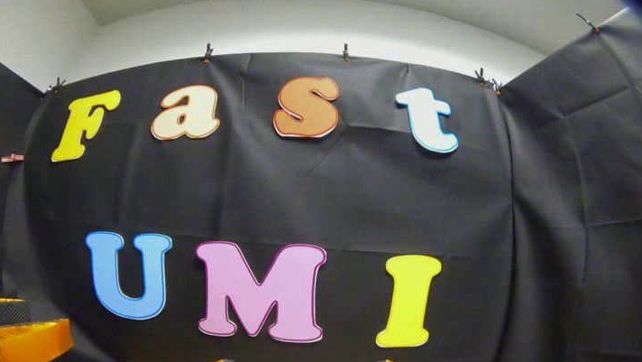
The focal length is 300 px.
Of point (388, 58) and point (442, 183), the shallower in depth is point (442, 183).
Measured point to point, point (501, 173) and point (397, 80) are 46.8cm apart.
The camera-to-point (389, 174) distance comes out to 77.2cm.
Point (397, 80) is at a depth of 88.6cm.
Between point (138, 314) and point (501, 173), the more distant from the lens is point (501, 173).
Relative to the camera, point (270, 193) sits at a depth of 74.1cm.
